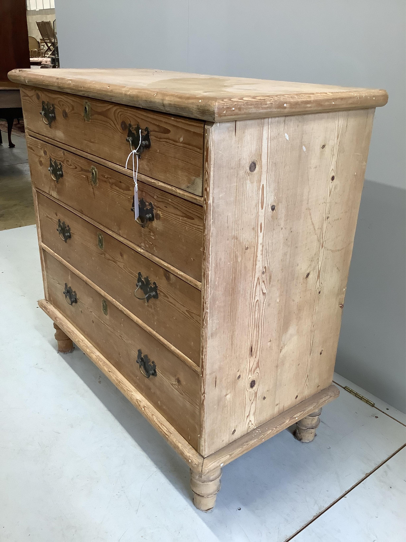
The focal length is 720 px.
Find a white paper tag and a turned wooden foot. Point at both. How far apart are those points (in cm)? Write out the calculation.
White paper tag: pixel (136, 203), depth ≈ 164.3 cm
Turned wooden foot: pixel (205, 489), depth ≈ 174.3 cm
Difference across the image ≈ 69.9 cm
Depth difference = 174.3 − 164.3 = 10.0 cm
Total distance = √(difference across the image² + depth difference²) = √(69.9² + 10.0²) = 70.6 cm
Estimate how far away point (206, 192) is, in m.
1.442
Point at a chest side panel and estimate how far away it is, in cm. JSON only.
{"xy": [276, 263], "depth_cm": 162.6}
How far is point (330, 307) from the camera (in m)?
1.832
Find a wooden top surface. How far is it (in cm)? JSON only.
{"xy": [203, 93], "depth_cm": 145.0}
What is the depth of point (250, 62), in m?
2.268
